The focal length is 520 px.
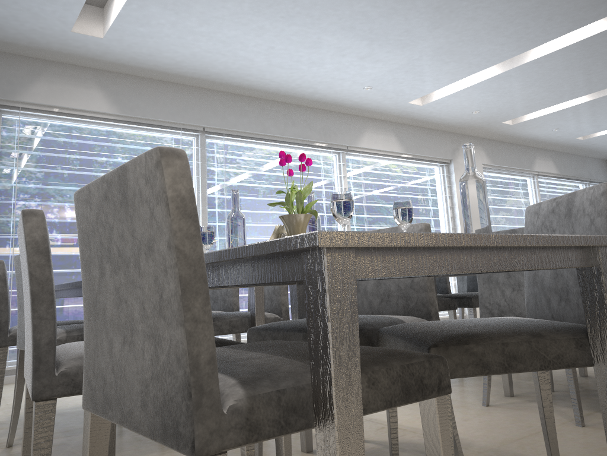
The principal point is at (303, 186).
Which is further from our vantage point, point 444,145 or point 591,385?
point 444,145

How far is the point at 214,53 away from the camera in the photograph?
4.35 metres

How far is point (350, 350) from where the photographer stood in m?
0.65

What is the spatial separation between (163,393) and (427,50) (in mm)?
4286

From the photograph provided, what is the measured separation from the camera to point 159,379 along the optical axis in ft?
2.23

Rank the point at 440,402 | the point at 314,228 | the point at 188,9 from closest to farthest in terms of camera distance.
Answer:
1. the point at 440,402
2. the point at 314,228
3. the point at 188,9

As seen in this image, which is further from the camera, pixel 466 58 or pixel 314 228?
pixel 466 58

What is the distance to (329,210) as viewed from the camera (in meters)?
5.88

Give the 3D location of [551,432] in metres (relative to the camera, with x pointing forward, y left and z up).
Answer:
(1.41, -0.67, -0.66)

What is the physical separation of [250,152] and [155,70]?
130cm

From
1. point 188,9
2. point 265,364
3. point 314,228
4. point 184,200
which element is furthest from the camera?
point 188,9

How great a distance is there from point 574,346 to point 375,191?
5.30m

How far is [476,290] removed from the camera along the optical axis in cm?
371

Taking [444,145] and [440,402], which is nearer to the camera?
[440,402]

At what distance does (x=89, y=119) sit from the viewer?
4488 mm

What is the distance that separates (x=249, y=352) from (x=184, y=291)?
294mm

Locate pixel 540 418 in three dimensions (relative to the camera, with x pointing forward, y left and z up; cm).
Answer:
(143, -65, -63)

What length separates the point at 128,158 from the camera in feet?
15.4

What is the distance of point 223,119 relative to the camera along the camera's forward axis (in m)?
5.13

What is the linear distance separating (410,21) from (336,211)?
3201mm

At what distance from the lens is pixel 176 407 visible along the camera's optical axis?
641 mm

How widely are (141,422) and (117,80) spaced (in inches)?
170

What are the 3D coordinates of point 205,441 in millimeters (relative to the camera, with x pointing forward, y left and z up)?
(611, 114, -297)
